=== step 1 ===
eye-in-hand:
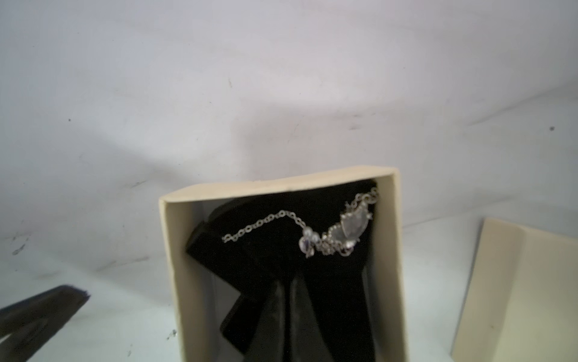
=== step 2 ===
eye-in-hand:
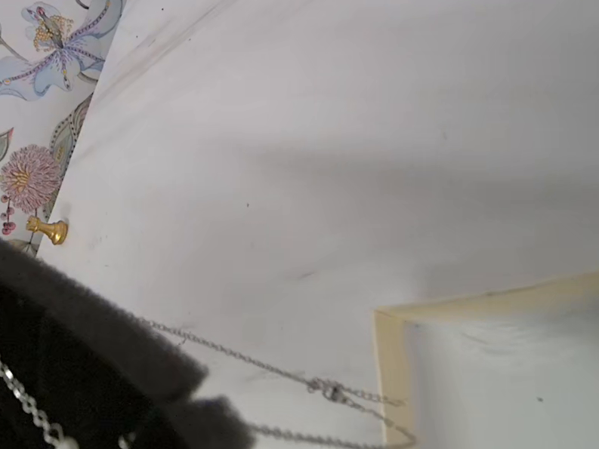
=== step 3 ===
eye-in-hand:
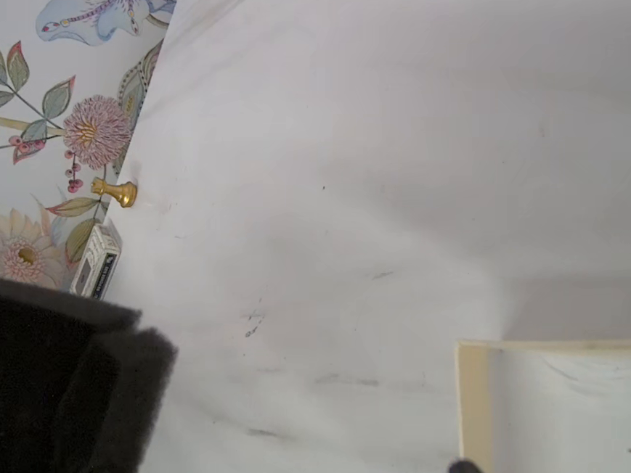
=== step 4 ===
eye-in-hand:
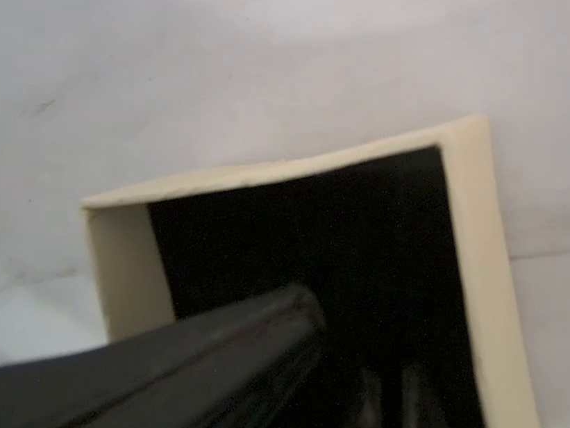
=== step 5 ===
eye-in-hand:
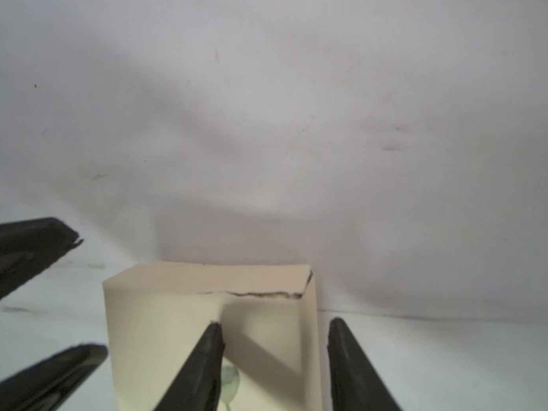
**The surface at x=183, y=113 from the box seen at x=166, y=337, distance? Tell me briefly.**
Roughly 0.096 m in a straight line.

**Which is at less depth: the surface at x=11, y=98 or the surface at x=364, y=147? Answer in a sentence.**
The surface at x=364, y=147 is closer.

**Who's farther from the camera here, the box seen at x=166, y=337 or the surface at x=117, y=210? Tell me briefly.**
The surface at x=117, y=210, I'd say.

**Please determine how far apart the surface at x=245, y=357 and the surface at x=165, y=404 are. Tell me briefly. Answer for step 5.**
Best guess: 0.034 m.

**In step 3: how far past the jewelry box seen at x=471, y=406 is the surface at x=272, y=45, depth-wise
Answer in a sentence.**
It's 0.177 m deeper.

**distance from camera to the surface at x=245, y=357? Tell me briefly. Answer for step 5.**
0.095 m, roughly.

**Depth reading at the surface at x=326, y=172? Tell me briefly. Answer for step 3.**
Roughly 0.312 m from the viewpoint.

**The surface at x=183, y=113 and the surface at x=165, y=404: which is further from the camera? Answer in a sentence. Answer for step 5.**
I think the surface at x=183, y=113.

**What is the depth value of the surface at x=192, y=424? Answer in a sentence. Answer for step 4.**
The camera is 0.074 m from the surface at x=192, y=424.

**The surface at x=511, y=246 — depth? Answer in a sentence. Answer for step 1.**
I'd estimate 0.113 m.

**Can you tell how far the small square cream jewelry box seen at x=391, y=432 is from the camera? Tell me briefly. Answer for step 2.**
0.254 m from the camera.

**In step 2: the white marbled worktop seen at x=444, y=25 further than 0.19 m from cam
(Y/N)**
Y

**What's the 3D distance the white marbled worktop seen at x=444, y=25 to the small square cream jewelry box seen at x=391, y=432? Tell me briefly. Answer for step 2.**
Just about 0.194 m.

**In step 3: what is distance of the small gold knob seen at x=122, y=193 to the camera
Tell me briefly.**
About 0.533 m from the camera.

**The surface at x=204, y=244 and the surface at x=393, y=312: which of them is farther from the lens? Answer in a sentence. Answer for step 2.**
The surface at x=204, y=244 is further away.

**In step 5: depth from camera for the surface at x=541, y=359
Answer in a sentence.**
That's 0.103 m.

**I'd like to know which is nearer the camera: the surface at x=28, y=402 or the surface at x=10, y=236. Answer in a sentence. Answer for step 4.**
The nearer one is the surface at x=28, y=402.

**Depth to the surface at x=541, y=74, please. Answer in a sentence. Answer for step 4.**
The depth is 0.084 m.

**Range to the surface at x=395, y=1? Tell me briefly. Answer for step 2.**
Close to 0.330 m.

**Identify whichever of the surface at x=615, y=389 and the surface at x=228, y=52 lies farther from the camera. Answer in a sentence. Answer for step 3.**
That would be the surface at x=228, y=52.

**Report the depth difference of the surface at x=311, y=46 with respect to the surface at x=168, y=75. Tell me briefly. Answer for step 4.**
-0.026 m, approximately.

